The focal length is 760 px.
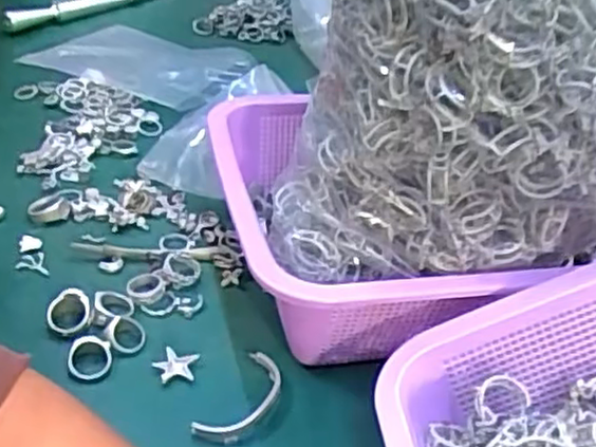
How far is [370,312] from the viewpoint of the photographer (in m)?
0.382

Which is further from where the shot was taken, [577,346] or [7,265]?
[7,265]

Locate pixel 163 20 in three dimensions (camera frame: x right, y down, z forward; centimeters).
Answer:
(-14.9, -22.4, 82.5)

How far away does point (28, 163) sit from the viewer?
0.560 meters

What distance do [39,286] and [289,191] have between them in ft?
0.547

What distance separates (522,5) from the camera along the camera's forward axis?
31.2cm

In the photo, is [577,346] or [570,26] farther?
[577,346]

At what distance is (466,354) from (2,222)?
319 mm

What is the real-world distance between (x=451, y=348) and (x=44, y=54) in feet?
1.752

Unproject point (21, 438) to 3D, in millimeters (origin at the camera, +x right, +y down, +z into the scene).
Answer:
(-99, 76, 272)

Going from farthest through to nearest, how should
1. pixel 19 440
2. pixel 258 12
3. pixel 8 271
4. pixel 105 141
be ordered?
pixel 258 12, pixel 105 141, pixel 8 271, pixel 19 440

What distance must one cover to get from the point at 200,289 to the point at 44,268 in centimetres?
9.8

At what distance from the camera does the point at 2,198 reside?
530 millimetres

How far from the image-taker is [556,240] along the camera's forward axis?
0.388 meters

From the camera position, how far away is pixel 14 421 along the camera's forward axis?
0.280 m

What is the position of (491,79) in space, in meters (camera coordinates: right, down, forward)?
(0.084, -0.063, 0.329)

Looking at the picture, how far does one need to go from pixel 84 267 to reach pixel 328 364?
16.9 centimetres

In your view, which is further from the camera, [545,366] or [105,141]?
[105,141]

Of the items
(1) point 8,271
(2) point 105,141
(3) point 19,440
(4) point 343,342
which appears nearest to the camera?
(3) point 19,440

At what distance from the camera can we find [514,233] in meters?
0.393

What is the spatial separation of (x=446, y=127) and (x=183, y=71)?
0.419 metres

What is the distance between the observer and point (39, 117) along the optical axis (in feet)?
2.062

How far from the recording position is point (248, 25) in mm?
802
